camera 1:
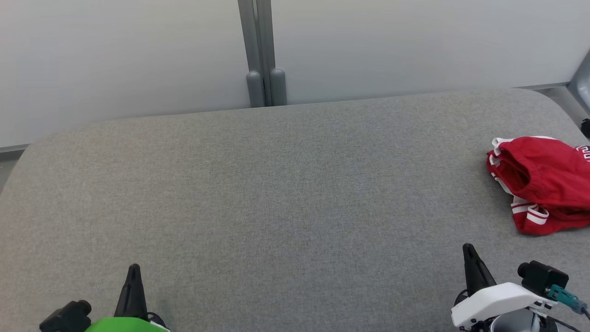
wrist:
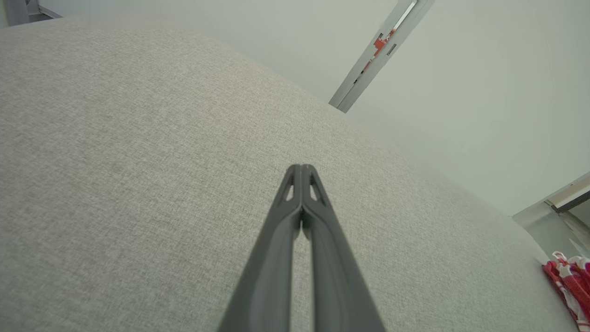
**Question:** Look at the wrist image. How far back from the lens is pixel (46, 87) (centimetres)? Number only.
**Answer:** 17.2

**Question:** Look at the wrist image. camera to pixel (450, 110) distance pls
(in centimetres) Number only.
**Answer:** 73.7

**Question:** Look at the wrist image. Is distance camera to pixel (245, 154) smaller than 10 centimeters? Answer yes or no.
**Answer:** No

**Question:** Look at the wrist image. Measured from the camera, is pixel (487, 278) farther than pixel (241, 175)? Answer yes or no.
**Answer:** Yes

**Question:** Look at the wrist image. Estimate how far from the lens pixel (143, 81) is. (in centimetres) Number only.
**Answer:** 22.6

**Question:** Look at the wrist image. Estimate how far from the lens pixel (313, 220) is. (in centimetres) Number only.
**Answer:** 7.4

